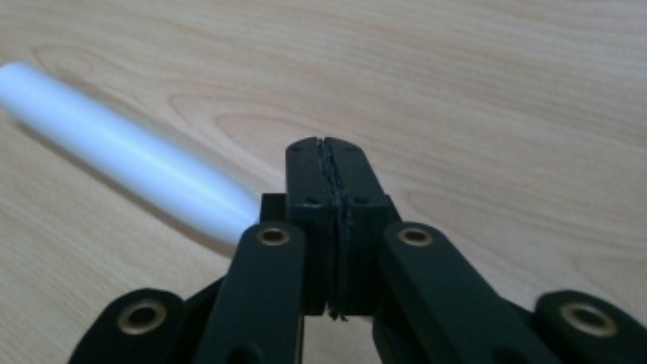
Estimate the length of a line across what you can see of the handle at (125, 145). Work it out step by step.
Real span ≈ 2.4 cm
Opposite edges: (107, 176), (137, 125)
Apparent span = sqrt((137 - 107)^2 + (176 - 125)^2) = 59 px
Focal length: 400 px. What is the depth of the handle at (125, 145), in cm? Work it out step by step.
Distance from the camera = focal length * real span / apparent span = 400 * 2.4 / 59 = 16.3 cm
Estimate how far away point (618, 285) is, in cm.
13.1
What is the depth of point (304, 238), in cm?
6.9
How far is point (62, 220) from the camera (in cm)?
17.2
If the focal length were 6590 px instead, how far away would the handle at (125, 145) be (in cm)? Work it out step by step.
Distance from the camera = focal length * real span / apparent span = 6590 * 2.4 / 59 = 268.1 cm
